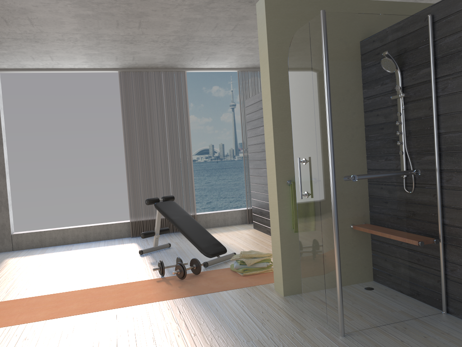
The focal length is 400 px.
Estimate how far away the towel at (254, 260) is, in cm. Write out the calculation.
Endpoints: (230, 259), (271, 259)
Actual size ≈ 43.3 cm
Apparent size = 271 − 230 = 41 px
Distance from the camera = focal length × actual size ÷ apparent size = 400 × 43.3 ÷ 41 = 422.4 cm
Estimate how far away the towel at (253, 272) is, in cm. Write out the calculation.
Endpoints: (240, 274), (273, 268)
Actual size ≈ 35.4 cm
Apparent size = √((273 − 240)² + (274 − 268)²) = 34 px
Distance from the camera = focal length × actual size ÷ apparent size = 400 × 35.4 ÷ 34 = 416.5 cm
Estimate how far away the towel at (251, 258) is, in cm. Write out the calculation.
Endpoints: (230, 259), (272, 255)
Actual size ≈ 43.9 cm
Apparent size = √((272 − 230)² + (259 − 255)²) = 42 px
Distance from the camera = focal length × actual size ÷ apparent size = 400 × 43.9 ÷ 42 = 418.1 cm
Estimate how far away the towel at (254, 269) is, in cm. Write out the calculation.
Endpoints: (230, 269), (273, 269)
Actual size ≈ 45.2 cm
Apparent size = 273 − 230 = 43 px
Distance from the camera = focal length × actual size ÷ apparent size = 400 × 45.2 ÷ 43 = 420.5 cm
